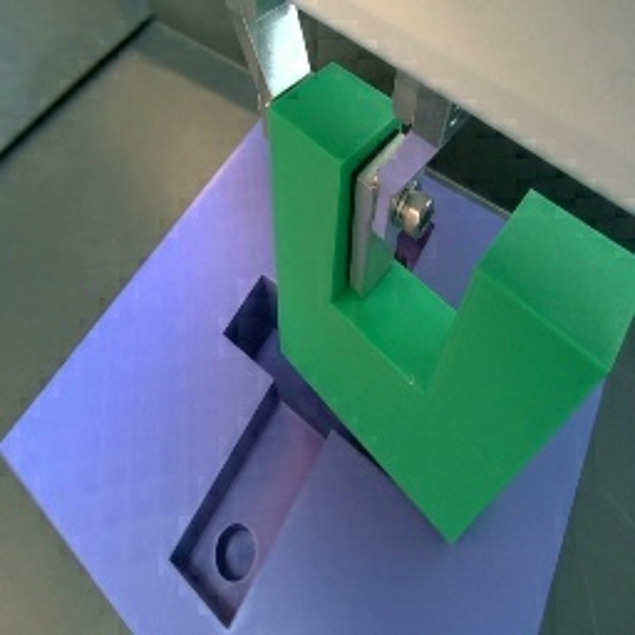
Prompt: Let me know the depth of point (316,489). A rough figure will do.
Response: 17 cm

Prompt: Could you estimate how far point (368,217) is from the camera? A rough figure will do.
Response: 12 cm

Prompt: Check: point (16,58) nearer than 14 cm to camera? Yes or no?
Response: no

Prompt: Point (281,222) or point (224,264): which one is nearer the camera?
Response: point (281,222)

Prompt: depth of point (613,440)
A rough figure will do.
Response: 22 cm

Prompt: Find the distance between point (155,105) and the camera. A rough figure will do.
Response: 36 cm

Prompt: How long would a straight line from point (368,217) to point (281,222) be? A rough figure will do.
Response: 4 cm

